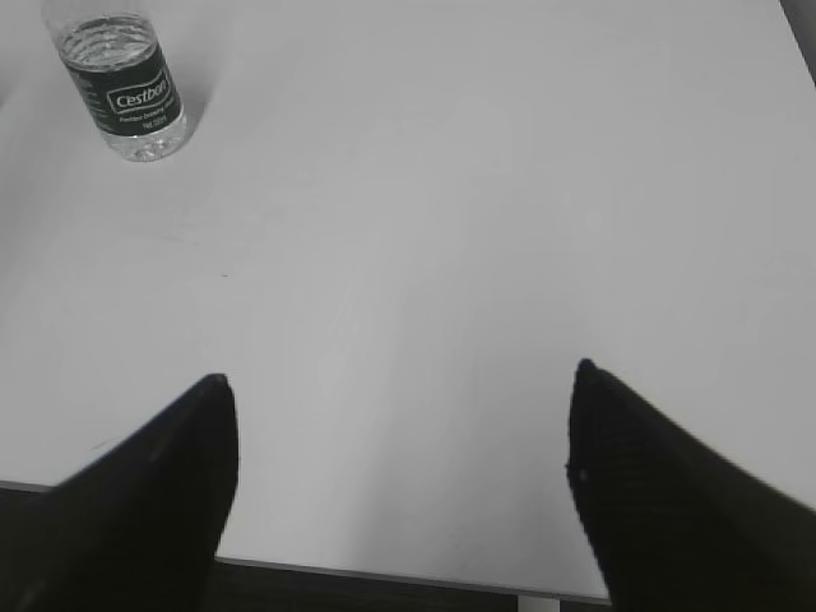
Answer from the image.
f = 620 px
1. How far is the bottle at (121, 77) laterally from where the fingertips are in mm? No need to be exact.
left 172 mm
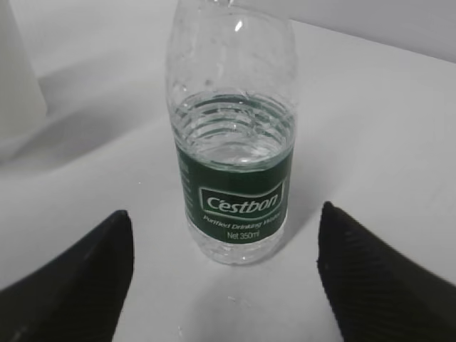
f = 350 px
2. How far is the green label at (235, 188) laterally from where the fingertips are in mm? No need to be exact.
right 5 mm
